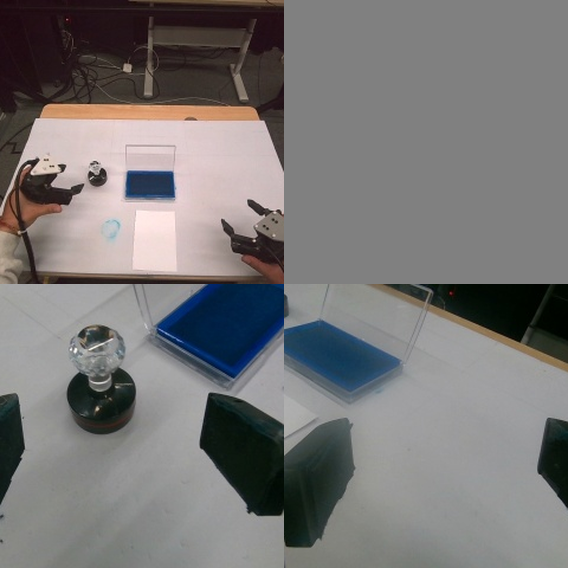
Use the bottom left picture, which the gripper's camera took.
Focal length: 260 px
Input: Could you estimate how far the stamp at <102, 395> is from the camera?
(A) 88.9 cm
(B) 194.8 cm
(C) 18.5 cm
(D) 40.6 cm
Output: (C)
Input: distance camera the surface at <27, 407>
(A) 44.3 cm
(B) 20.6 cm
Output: (B)
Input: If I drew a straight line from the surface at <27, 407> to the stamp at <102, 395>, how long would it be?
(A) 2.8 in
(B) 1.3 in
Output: (A)
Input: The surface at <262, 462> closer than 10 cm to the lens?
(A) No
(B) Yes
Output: (B)
